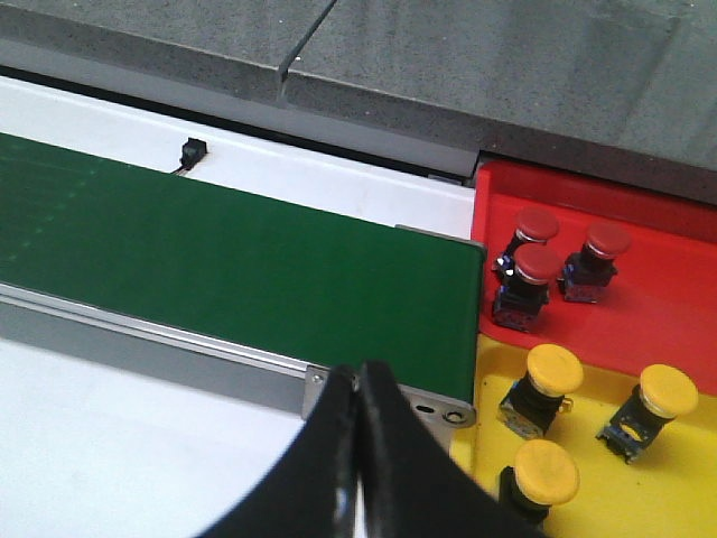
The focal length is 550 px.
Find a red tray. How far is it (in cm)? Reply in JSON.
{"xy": [655, 316], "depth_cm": 51.7}
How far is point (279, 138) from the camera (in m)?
0.647
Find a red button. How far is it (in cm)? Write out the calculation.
Pixel: (536, 223)
Endpoints: (515, 216), (557, 231)
Size in pixels = √((557 - 515)² + (231 - 216)²) = 45 px
Physical size ≈ 3.7 cm
Depth = focal length × physical size / size in pixels = 550 × 3.7 / 45 = 45.2 cm
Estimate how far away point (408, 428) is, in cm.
8.6
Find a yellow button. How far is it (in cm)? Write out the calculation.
Pixel: (546, 471)
Endpoints: (514, 472), (577, 472)
Size in pixels = 577 - 514 = 63 px
Physical size ≈ 3.6 cm
Depth = focal length × physical size / size in pixels = 550 × 3.6 / 63 = 31.4 cm
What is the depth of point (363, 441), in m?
0.091
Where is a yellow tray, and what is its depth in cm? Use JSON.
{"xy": [661, 495], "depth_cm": 39.5}
